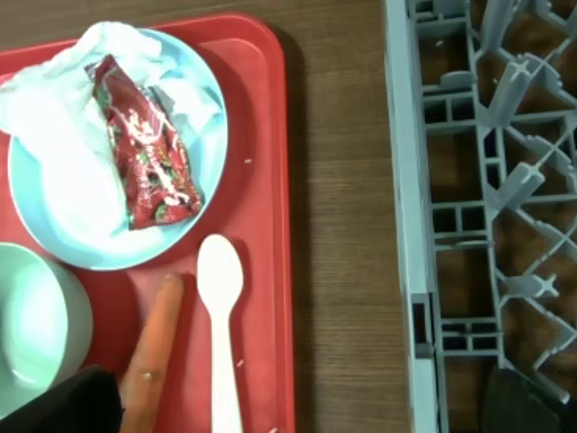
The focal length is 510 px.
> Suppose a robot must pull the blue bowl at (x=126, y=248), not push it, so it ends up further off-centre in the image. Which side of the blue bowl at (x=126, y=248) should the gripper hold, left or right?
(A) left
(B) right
(A)
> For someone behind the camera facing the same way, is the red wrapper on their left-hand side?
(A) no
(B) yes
(B)
